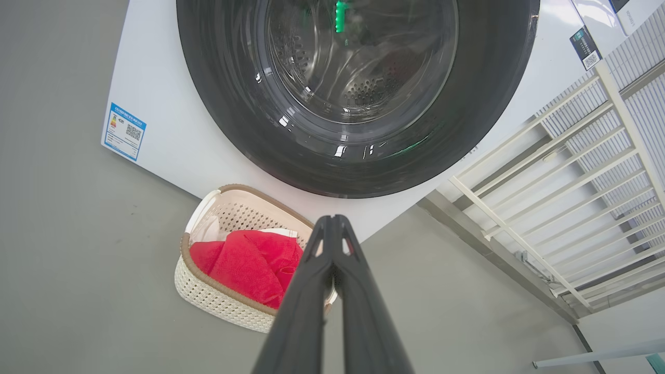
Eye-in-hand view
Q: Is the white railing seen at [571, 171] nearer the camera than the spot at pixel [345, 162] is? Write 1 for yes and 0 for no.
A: 0
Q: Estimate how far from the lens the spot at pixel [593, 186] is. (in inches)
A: 55.2 inches.
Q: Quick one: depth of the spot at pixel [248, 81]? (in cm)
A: 41.1 centimetres.
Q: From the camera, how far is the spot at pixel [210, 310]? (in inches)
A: 18.0 inches.
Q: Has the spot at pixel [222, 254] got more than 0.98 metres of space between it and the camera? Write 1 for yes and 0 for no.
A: 0
